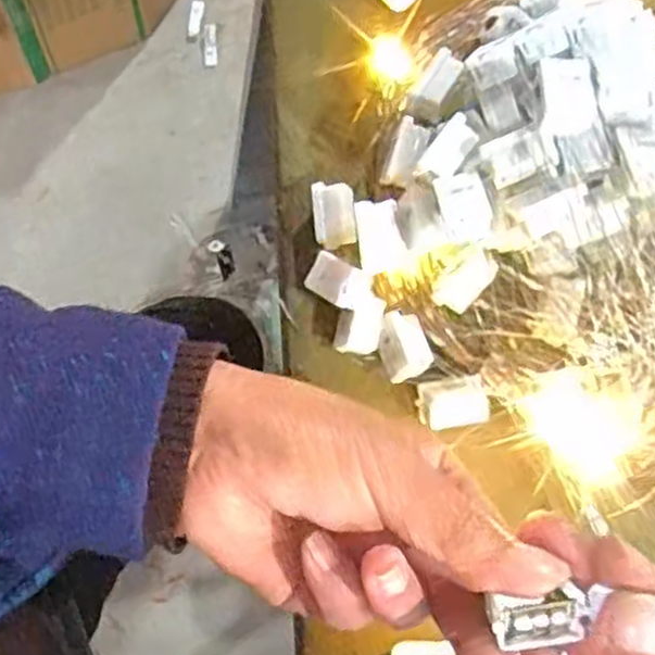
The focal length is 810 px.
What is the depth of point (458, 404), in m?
0.33
